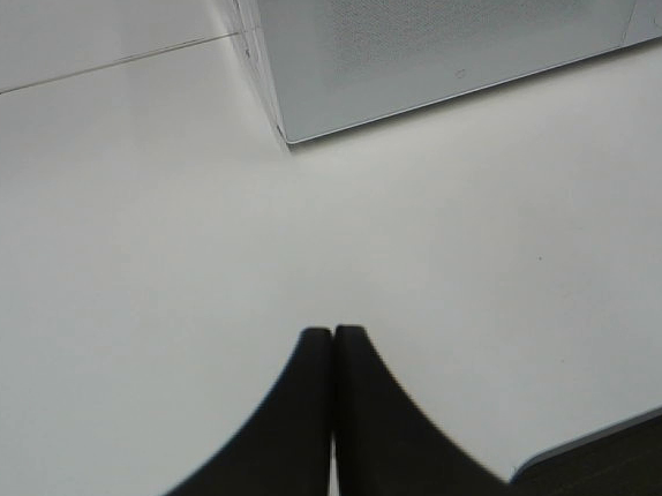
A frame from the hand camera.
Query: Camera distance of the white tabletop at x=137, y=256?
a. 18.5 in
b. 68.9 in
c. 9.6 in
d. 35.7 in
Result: a
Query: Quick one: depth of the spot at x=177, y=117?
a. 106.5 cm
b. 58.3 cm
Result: b
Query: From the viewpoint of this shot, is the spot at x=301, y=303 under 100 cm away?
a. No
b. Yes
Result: b
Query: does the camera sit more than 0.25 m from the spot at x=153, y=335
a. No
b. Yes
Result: b
